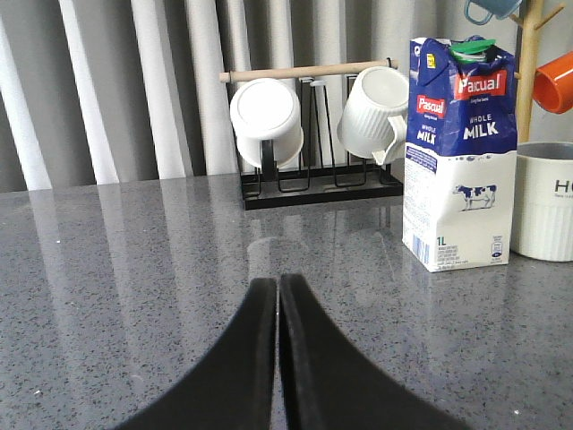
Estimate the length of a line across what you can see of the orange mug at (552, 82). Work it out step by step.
Real size ~ 7.4 cm
Opposite edges: (552, 61), (552, 112)
Apparent size = 112 - 61 = 51 px
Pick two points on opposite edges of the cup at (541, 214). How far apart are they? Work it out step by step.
Real size ~ 11.7 cm
Opposite edges: (541, 142), (541, 259)
Apparent size = 259 - 142 = 117 px
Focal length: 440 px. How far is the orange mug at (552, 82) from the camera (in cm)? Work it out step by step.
Depth = focal length * real size / apparent size = 440 * 7.4 / 51 = 63.8 cm
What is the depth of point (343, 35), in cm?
71.3
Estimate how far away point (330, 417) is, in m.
0.060
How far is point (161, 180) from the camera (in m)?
0.744
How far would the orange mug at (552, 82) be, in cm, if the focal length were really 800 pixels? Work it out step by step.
Depth = focal length * real size / apparent size = 800 * 7.4 / 51 = 116.1 cm
